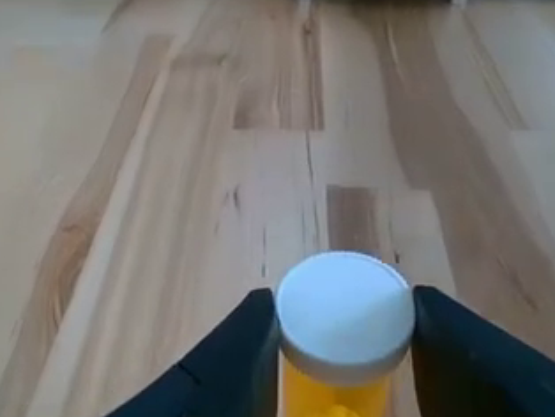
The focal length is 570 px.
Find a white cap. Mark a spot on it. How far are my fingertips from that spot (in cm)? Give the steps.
Where the fingertips would meet: at (350, 312), depth: about 10.9 cm
White cap: at (343, 299), depth: about 10.2 cm
Forward = object depth - fingertip depth = 10.2 - 10.9 = -0.7 cm
Right of the fingertips: about -0.2 cm
Down from the fingertips: about -0.4 cm
Straight-line distance = sqrt(forward^2 + right^2 + down^2) = sqrt((-0.7)^2 + (-0.2)^2 + (-0.4)^2) = 0.8 cm
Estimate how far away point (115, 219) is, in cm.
21.9
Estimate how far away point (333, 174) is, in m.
0.245
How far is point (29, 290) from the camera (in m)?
0.192
